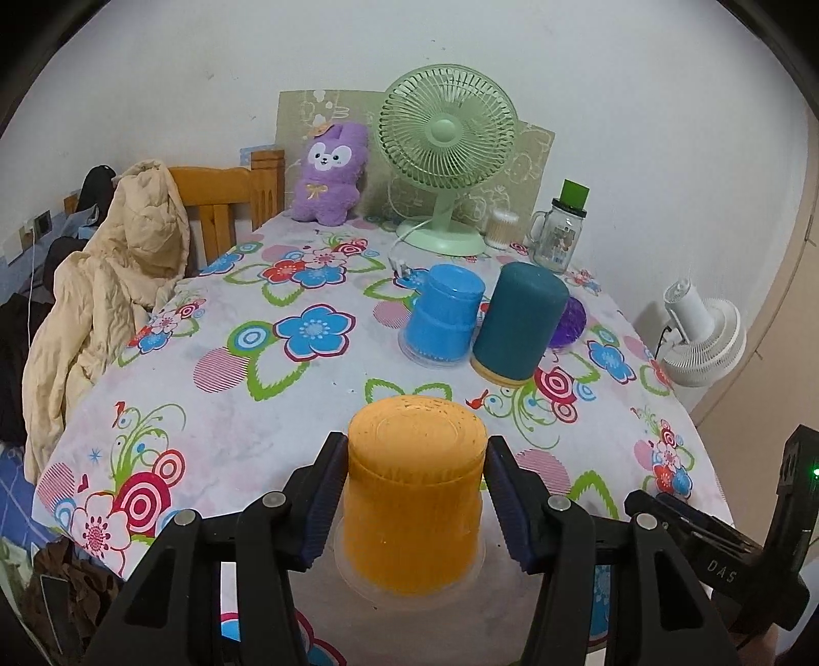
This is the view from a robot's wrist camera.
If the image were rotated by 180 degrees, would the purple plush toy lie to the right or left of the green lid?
right

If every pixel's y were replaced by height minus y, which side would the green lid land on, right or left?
right

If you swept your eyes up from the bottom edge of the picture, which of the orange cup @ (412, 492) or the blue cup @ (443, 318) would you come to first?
the orange cup

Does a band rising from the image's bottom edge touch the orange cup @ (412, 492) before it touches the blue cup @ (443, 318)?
yes

